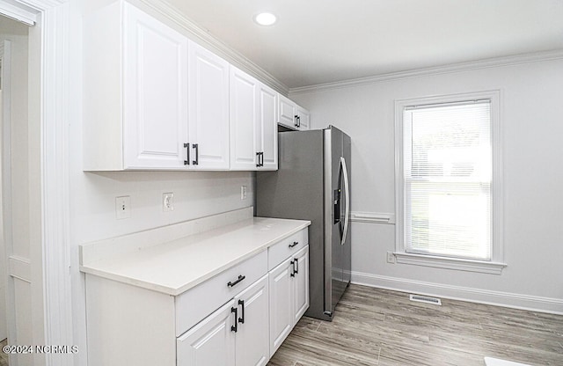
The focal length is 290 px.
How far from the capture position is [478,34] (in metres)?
2.38

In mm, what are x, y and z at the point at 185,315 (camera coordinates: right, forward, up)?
(-405, 1204, -556)

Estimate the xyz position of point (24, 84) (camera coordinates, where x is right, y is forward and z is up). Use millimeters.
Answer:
(-1301, 1449, 496)

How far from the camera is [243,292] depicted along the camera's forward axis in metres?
1.62

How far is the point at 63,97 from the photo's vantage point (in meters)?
1.36

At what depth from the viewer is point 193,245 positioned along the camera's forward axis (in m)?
1.82

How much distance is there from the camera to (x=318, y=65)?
301cm

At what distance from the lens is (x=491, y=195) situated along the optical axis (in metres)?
2.96

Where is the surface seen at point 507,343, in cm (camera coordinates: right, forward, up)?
(179, 227, -127)

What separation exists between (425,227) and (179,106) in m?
2.90

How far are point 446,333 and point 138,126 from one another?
9.18ft

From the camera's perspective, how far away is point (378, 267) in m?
3.45

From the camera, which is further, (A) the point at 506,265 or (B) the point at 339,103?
(B) the point at 339,103

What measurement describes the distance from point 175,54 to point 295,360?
2.18m

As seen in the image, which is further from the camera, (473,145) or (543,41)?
(473,145)

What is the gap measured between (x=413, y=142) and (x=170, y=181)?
2652 millimetres

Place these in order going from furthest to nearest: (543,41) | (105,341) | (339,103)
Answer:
(339,103) → (543,41) → (105,341)

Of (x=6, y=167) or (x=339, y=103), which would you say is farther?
(x=339, y=103)

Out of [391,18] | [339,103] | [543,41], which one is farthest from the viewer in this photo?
[339,103]

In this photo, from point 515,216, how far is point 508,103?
1140 millimetres

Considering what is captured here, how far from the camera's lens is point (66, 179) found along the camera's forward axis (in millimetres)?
1381

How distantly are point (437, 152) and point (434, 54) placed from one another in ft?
3.35

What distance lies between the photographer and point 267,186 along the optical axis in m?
2.88
